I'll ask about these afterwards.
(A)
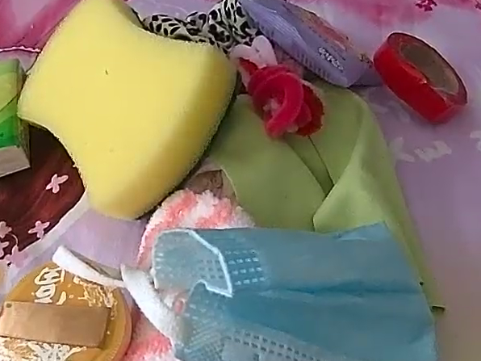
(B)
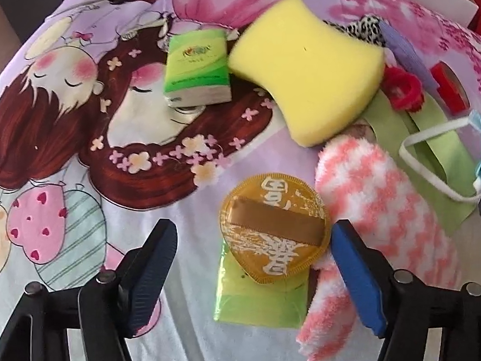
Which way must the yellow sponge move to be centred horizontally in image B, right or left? left
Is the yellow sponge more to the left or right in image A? left
